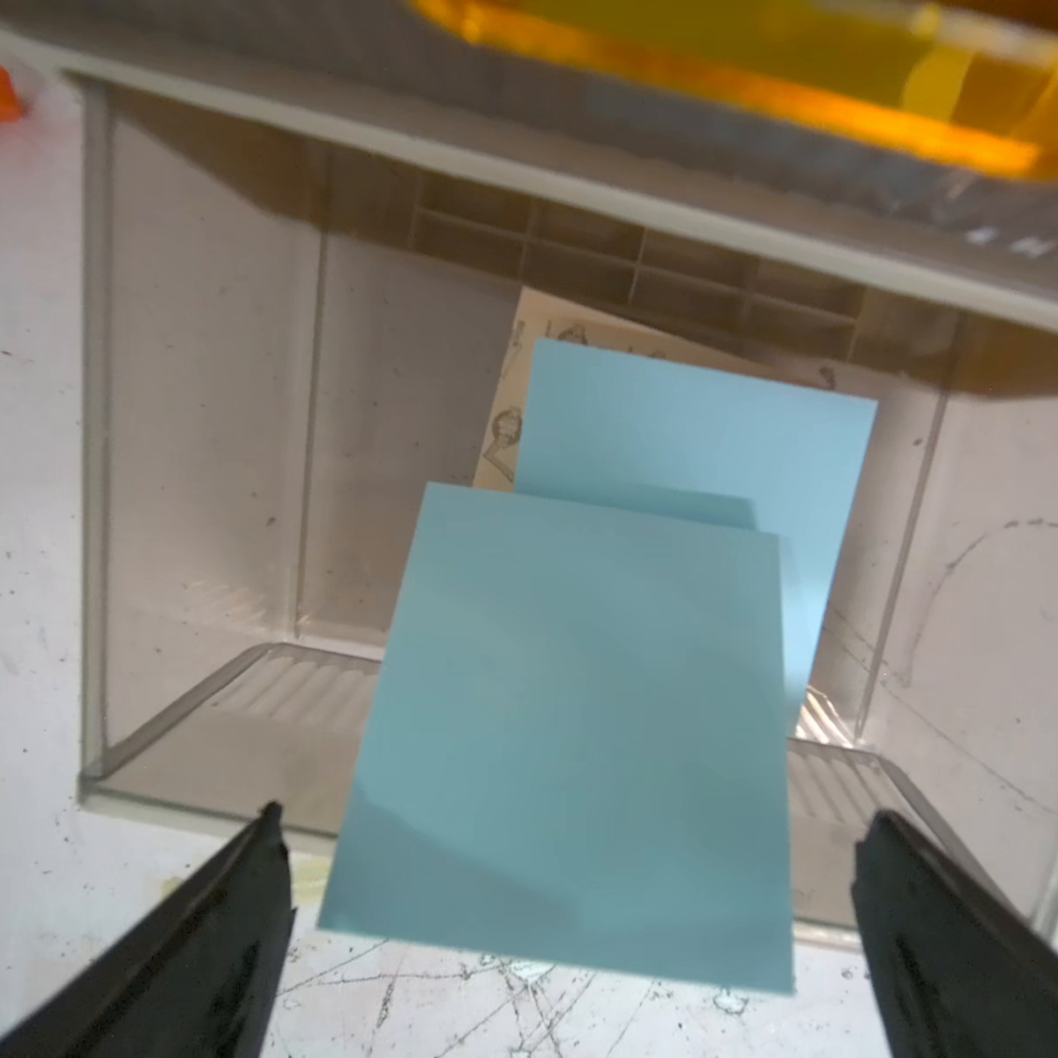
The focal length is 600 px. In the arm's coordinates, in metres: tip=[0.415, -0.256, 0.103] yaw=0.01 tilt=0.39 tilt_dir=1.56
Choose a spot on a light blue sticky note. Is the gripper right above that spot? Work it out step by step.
Light blue sticky note: pixel (566, 824)
Going straight down, the gripper lands at: (576, 832)
Gap right in the picture ≈ -0.002 m
Gap up in the picture ≈ 0.000 m
Picture right, in the arm's axes = (cos(yaw), sin(yaw)) = (cos(0.01), sin(0.01)) = (1.000, 0.010)
Picture up, in the arm's axes = (-sin(yaw), cos(yaw)) = (-0.010, 1.000)
Move = gap right · picture right + gap up · picture up = -0.002 · (1.000, 0.010) + 0.000 · (-0.010, 1.000) = (-0.002, 0.000) m
New position = tip + move = (0.415, -0.256) + (-0.002, 0.000) = (0.413, -0.256) m
Length of the move = √((-0.002)² + 0.000²) = 0.002 m
Lined up (within 0.02 m)? 0.002 < 0.02, so yes
